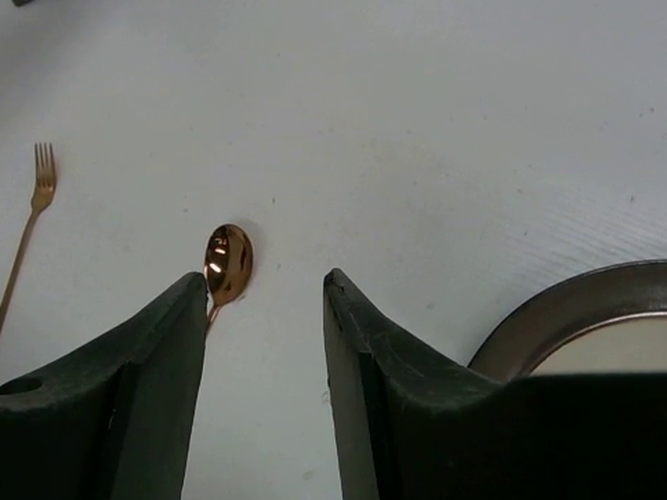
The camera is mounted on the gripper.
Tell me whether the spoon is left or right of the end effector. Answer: left
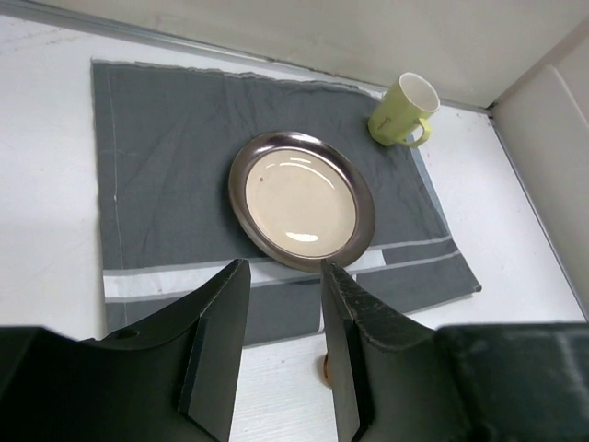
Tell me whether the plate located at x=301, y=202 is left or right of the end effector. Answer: right
